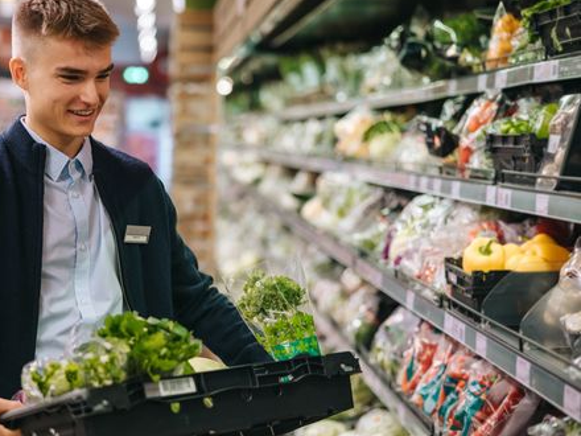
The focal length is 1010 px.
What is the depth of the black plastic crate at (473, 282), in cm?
230.9
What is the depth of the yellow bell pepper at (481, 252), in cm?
246.9
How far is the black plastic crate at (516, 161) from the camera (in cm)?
234.8
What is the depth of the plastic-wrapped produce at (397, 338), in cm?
341.6
